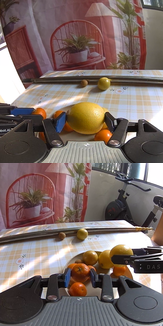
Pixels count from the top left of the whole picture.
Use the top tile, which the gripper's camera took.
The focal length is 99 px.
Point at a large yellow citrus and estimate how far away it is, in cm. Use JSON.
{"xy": [86, 118], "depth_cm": 12.3}
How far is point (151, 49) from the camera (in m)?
1.03
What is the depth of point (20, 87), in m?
1.16
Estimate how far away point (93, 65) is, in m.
0.78
